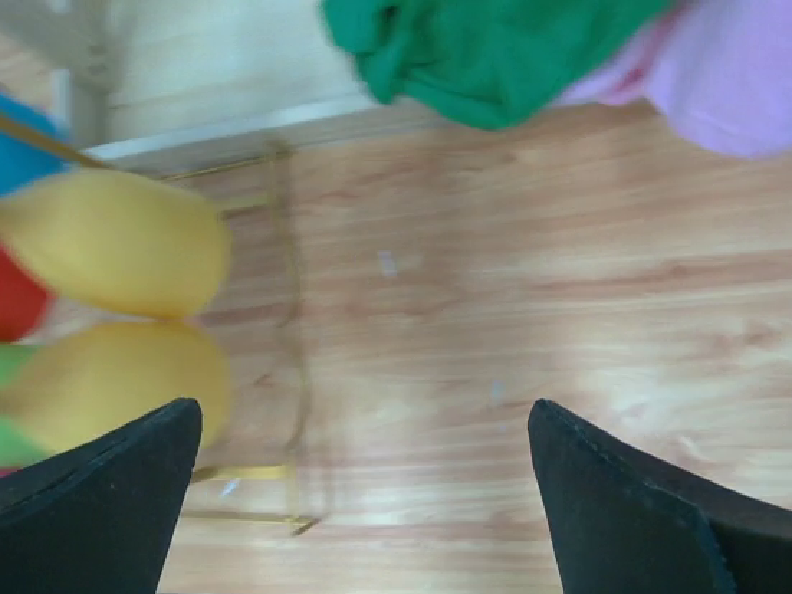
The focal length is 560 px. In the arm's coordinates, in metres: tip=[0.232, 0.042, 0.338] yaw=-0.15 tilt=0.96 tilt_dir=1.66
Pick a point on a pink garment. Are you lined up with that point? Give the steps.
Pink garment: at (743, 75)
Going straight down, the gripper lands at: (506, 386)
Gap right in the image ~ 0.121 m
Gap up in the image ~ 0.134 m
Image right, in the arm's axes = (cos(yaw), sin(yaw)) = (cos(-0.15), sin(-0.15)) = (0.989, -0.149)
Image up, in the arm's axes = (-sin(yaw), cos(yaw)) = (0.149, 0.989)
Move = gap right * image right + gap up * image up = 0.121 * (0.989, -0.149) + 0.134 * (0.149, 0.989) = (0.140, 0.114) m
Goal = tip + move = (0.232, 0.042) + (0.140, 0.114) = (0.372, 0.156) m
Distance to move = sqrt(0.140**2 + 0.114**2) = 0.181 m
Lined up (within 0.02 m)? 0.181 >= 0.02, so no
